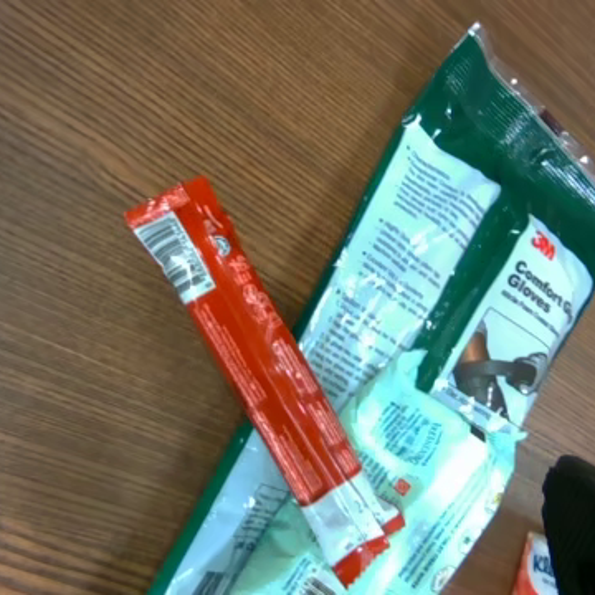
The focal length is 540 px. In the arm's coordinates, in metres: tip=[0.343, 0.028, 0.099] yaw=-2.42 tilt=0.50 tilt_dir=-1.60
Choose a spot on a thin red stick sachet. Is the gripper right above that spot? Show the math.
Thin red stick sachet: at (179, 223)
Where the gripper would land: (161, 360)
Offset right in the picture ≈ 0.005 m
Offset up in the picture ≈ 0.050 m
Picture right, in the arm's axes = (cos(yaw), sin(yaw)) = (cos(-2.42), sin(-2.42)) = (-0.751, -0.661)
Picture up, in the arm's axes = (-sin(yaw), cos(yaw)) = (0.661, -0.751)
Move = offset right × picture right + offset up × picture up = 0.005 × (-0.751, -0.661) + 0.050 × (0.661, -0.751) = (0.029, -0.041) m
Goal = tip + move = (0.343, 0.028) + (0.029, -0.041) = (0.372, -0.013) m
Length of the move = √(0.029² + (-0.041)²) = 0.050 m
Lined up (within 0.02 m)? 0.050 ≥ 0.02, so no
